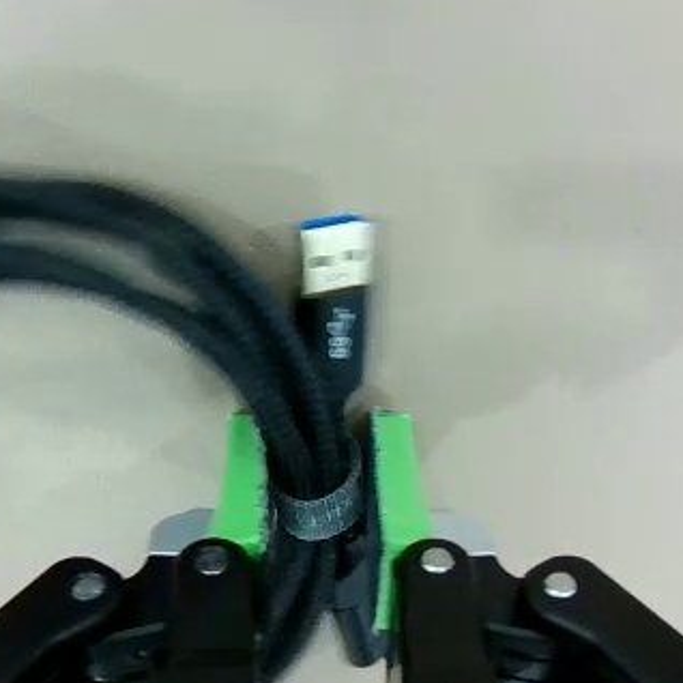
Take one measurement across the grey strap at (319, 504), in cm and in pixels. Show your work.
Real size ≈ 1.7 cm
Edges: (282, 528), (359, 481)
Size in the image = √((359 - 282)² + (528 - 481)²) = 90 px
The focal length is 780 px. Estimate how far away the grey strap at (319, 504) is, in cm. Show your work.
Depth = focal length × real size / size in the image = 780 × 1.7 / 90 = 14.7 cm
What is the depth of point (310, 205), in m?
0.14
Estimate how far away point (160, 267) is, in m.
0.14
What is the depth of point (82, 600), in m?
0.09
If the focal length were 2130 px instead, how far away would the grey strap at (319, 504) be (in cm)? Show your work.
Depth = focal length × real size / size in the image = 2130 × 1.7 / 90 = 40.2 cm
